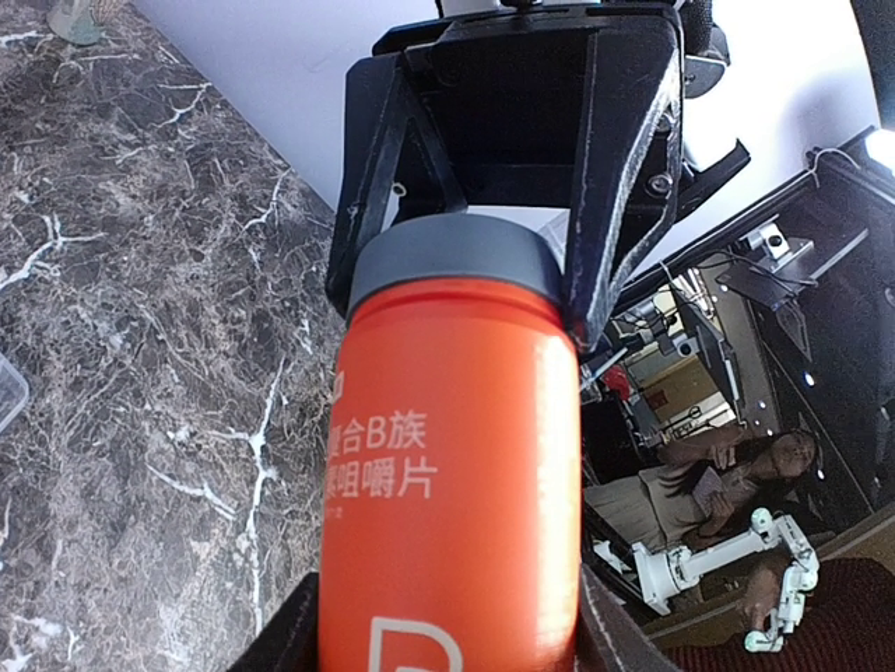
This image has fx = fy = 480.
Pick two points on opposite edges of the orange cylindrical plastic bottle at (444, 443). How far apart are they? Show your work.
Physical span ≈ 4.5 cm
Opposite edges: (329, 443), (579, 443)
Apparent span = 579 - 329 = 250 px
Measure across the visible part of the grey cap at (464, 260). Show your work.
Physical span ≈ 4.2 cm
Opposite edges: (355, 268), (552, 255)
Apparent span = sqrt((552 - 355)^2 + (268 - 255)^2) = 197 px
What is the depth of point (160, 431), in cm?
28.1
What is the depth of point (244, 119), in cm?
58.0
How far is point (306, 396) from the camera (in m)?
0.43
